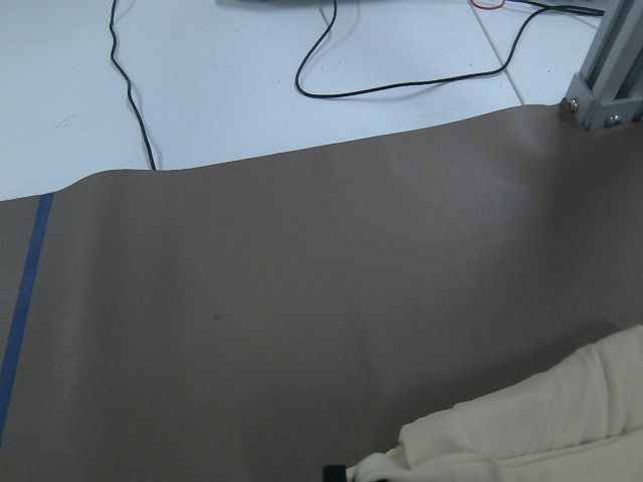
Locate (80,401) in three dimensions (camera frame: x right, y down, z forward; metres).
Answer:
(-0.130, 0.085, 0.251)

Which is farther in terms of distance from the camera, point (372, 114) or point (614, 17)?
point (372, 114)

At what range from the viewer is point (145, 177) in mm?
325

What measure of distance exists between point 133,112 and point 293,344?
39.1 cm

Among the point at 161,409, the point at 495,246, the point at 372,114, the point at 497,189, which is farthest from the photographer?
the point at 372,114

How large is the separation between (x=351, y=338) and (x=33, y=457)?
0.17 m

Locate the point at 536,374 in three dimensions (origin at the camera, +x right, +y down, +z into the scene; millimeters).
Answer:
(107, 65, 234)

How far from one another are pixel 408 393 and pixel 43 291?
227 mm

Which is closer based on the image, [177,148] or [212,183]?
[212,183]

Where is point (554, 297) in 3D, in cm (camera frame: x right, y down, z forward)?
(12.6, 2.9, 25.4)

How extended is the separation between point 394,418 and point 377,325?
0.160 ft

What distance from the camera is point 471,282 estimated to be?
26.3 cm

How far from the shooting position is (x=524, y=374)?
0.771 ft

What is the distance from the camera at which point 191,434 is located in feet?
0.78

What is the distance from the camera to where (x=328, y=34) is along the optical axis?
0.56m

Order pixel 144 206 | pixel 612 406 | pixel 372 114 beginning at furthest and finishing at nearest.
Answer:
1. pixel 372 114
2. pixel 144 206
3. pixel 612 406

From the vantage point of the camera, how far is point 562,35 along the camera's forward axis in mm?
519

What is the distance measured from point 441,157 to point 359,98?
0.713ft

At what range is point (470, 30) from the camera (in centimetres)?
54.0

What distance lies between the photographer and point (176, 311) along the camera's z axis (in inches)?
10.74

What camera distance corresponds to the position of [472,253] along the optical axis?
0.894 feet

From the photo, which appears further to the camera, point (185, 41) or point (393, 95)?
point (185, 41)

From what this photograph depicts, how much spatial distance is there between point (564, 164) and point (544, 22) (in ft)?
1.07
